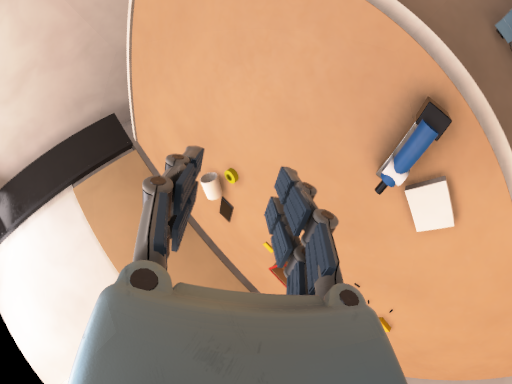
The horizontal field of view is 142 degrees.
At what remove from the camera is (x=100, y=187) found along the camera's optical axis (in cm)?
119.6

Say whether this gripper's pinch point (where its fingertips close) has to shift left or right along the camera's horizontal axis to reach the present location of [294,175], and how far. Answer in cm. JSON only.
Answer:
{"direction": "right", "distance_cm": 4.2}

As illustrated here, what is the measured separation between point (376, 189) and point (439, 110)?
0.157 m

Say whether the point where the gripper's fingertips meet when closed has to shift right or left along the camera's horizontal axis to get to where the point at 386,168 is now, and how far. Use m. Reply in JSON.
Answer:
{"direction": "right", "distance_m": 0.200}

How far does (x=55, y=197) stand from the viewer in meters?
1.047

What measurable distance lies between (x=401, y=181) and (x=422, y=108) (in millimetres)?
109

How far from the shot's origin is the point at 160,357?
0.092ft

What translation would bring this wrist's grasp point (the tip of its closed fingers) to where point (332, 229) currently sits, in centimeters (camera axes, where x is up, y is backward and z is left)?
(-1.7, 4.7, -5.4)

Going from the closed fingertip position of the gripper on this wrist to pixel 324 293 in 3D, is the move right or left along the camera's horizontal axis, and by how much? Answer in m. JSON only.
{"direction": "right", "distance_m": 0.039}

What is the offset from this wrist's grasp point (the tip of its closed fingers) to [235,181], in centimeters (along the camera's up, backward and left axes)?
(3.5, -49.9, 5.0)

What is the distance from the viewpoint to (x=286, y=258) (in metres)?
0.124

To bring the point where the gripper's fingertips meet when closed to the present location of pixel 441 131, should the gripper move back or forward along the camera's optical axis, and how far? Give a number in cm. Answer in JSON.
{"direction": "forward", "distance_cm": 3.3}

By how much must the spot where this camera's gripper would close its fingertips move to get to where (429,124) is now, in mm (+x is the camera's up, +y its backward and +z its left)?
(89, -41, -236)

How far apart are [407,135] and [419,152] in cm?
4.0

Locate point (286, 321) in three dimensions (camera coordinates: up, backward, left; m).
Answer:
(-0.032, -0.044, -0.008)

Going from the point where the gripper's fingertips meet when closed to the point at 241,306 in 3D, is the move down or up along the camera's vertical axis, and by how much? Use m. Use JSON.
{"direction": "down", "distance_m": 0.027}

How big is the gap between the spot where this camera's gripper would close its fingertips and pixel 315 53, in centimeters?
29.6

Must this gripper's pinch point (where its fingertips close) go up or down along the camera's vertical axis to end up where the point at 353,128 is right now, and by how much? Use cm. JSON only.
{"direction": "up", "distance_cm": 11.3}

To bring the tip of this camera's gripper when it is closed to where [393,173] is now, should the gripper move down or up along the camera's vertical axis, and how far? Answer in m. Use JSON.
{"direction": "up", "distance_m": 0.029}

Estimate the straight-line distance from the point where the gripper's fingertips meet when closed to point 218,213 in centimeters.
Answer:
79.8
